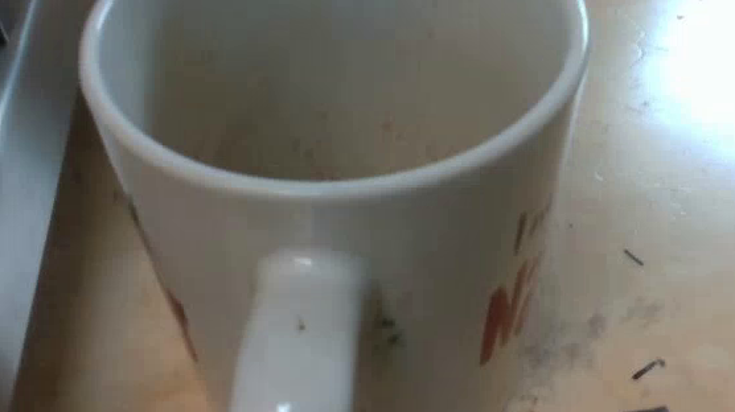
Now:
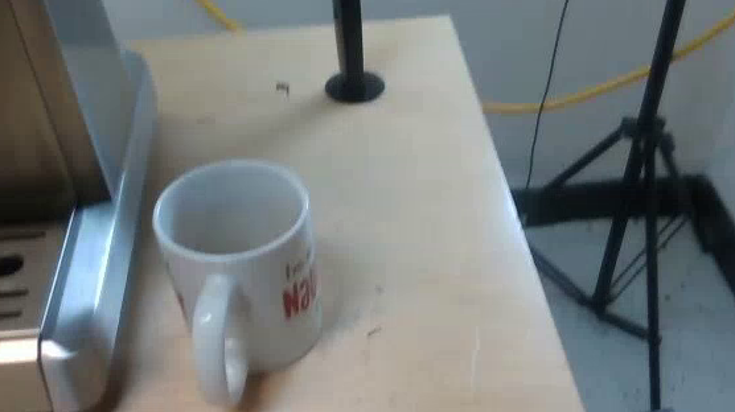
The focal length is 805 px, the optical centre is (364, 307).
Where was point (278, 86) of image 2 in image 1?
out of view
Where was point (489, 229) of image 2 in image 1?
out of view
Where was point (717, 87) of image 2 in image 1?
out of view
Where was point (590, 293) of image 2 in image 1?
hidden
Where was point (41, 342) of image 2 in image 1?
out of view
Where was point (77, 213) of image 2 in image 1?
out of view
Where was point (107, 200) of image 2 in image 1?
out of view
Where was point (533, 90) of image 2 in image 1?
out of view
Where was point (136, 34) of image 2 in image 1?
out of view
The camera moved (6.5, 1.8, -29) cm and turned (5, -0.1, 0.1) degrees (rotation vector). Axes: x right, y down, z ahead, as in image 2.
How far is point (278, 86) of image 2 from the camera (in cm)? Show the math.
In image 1: out of view, so can't triangulate
Depth by eye ≈ 69.2 cm
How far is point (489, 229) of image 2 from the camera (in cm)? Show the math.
In image 1: out of view, so can't triangulate
Depth by eye ≈ 55.6 cm
